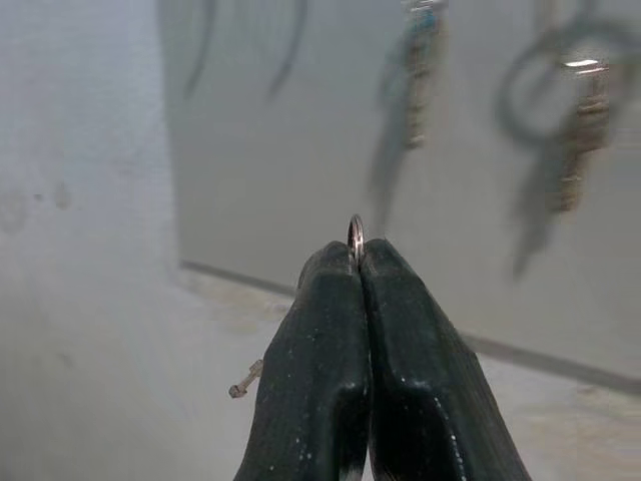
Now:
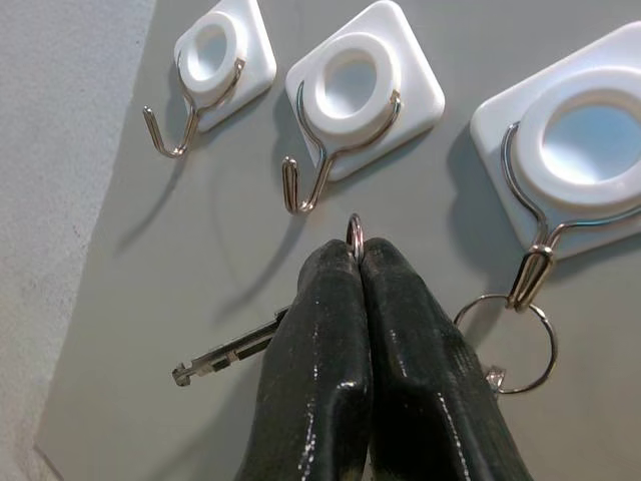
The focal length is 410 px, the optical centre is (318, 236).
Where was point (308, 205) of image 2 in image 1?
out of view
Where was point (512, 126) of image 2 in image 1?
out of view
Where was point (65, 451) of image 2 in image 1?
[209, 248]
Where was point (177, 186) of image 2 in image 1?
[216, 27]
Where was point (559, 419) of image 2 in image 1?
[480, 24]
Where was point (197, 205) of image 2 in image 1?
[235, 32]
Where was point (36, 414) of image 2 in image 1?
[178, 241]
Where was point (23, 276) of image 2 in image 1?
[126, 161]
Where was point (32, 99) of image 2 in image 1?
[73, 30]
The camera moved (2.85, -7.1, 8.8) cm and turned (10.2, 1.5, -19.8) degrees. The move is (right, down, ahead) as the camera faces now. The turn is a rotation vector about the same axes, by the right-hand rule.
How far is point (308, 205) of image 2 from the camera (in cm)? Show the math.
In image 1: out of view, so can't triangulate
Depth ≈ 12.9 cm
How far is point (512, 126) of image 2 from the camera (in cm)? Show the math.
In image 1: out of view, so can't triangulate
Depth ≈ 9.4 cm
